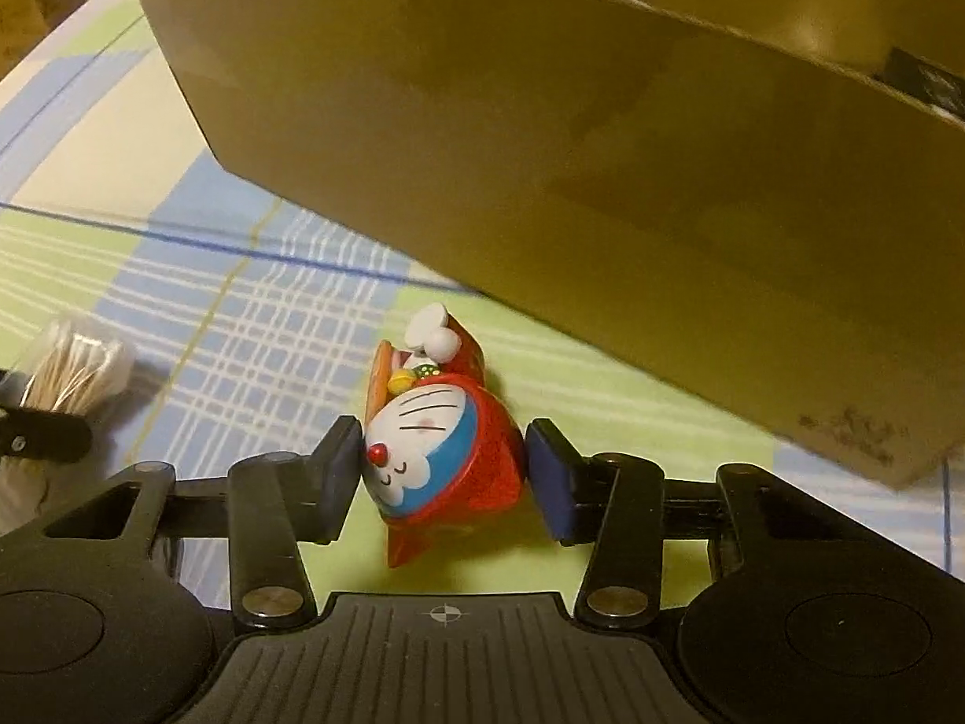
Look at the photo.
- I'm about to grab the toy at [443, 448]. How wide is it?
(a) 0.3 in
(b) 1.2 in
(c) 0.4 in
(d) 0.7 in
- b
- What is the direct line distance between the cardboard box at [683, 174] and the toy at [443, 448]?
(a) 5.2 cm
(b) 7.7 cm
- b
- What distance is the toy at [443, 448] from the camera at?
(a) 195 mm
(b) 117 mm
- b
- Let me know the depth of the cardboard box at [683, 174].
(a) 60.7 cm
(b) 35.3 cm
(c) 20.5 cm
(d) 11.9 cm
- d
